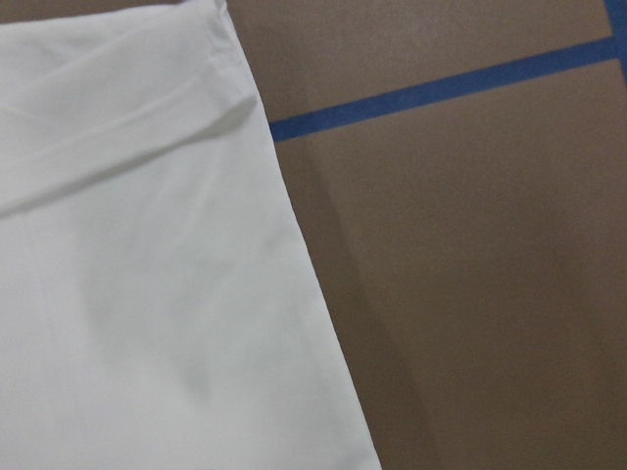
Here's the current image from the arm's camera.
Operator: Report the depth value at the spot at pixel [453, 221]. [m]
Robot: 0.202
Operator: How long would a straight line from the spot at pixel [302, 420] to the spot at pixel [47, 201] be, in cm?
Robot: 16.0
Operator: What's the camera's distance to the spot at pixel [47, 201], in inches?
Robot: 8.7
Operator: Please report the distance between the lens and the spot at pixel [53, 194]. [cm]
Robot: 22.0
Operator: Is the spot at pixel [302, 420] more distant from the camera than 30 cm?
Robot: No.
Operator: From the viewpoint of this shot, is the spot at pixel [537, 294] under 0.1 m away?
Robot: No.
